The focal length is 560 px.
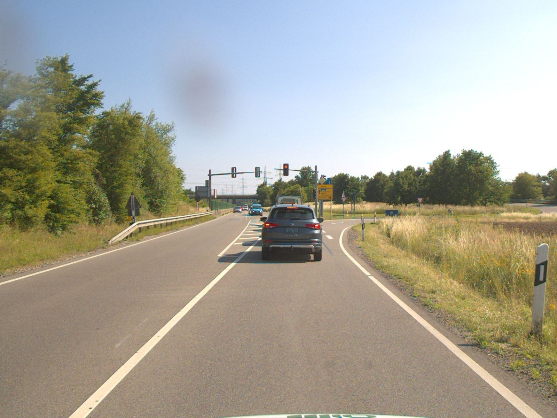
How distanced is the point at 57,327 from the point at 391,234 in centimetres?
2326

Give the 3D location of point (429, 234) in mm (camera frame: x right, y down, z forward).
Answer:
(5887, 935, 21694)

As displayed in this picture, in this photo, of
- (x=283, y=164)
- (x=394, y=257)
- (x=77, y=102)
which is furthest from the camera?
(x=283, y=164)

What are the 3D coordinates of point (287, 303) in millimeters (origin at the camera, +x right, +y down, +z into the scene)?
(143, 1437, 9010)

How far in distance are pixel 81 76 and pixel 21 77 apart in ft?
12.2

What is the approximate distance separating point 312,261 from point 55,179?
1211 cm

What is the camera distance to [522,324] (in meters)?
7.10

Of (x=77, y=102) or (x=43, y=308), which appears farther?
(x=77, y=102)

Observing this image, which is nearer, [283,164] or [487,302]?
[487,302]

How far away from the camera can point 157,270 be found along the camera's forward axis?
13.5m

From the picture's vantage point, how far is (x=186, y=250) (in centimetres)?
1985

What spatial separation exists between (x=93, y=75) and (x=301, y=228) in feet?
48.3

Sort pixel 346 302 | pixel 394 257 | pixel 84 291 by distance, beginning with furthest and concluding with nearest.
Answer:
pixel 394 257 → pixel 84 291 → pixel 346 302

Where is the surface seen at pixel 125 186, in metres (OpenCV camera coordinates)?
(-9.20, -1.29, 34.21)

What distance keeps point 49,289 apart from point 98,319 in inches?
137

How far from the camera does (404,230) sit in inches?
1001

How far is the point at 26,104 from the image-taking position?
25510 millimetres

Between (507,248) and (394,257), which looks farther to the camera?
(394,257)

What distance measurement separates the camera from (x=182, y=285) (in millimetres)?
11059

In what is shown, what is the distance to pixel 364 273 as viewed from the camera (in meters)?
13.4

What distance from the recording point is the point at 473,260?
47.2 ft

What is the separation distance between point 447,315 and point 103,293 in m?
5.82

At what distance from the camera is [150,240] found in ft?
82.0
